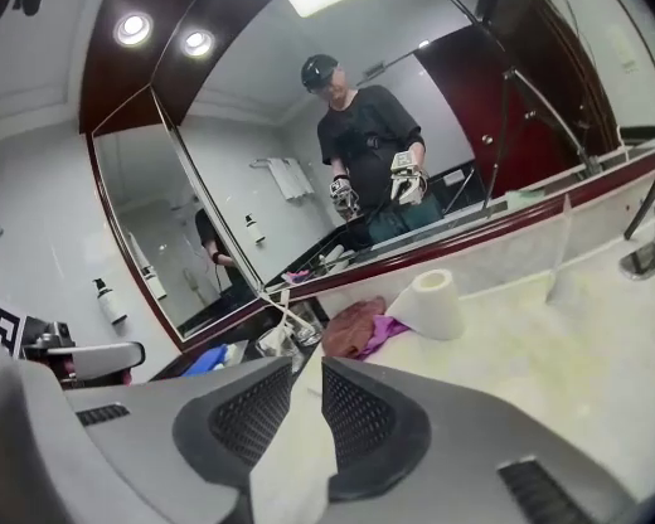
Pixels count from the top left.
Seen from the camera, the surface at (247, 231) lies at a depth of forty inches.
The camera's distance to the surface at (433, 100) comes out to fifty-six inches.
As far as I can tell, the surface at (218, 170) is thirty-eight inches from the camera.
In the real scene, the surface at (339, 367) and the surface at (247, 231) are separated by forty-two inches, point to point.
Depth comparison of the surface at (302, 173) and the surface at (383, 378): the farther is the surface at (302, 173).
Depth comparison of the surface at (339, 367) and the surface at (272, 145): the farther is the surface at (272, 145).
The distance of the surface at (383, 378) from the surface at (218, 170) is about fifty inches.
Between the surface at (272, 145) and the surface at (433, 100), the distance is sixty-five inches.
